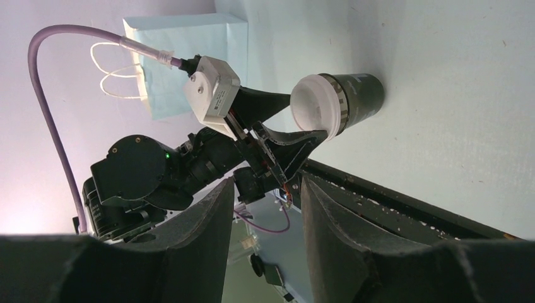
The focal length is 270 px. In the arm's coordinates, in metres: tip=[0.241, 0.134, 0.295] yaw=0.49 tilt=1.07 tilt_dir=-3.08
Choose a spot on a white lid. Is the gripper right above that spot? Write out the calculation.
White lid: at (315, 104)
Where the gripper would land: (503, 97)
Error right in the picture ≈ -0.148 m
Error up in the picture ≈ -0.032 m
Picture right, in the arm's axes = (cos(yaw), sin(yaw)) = (cos(0.49), sin(0.49)) = (0.882, 0.471)
Picture up, in the arm's axes = (-sin(yaw), cos(yaw)) = (-0.471, 0.882)
Move = error right × picture right + error up × picture up = -0.148 × (0.882, 0.471) + (-0.032) × (-0.471, 0.882) = (-0.115, -0.098) m
Target = tip + move = (0.241, 0.134) + (-0.115, -0.098) = (0.126, 0.036) m
Length of the move = √((-0.115)² + (-0.098)²) = 0.151 m
Lined up (within 0.02 m)? 0.151 ≥ 0.02, so no
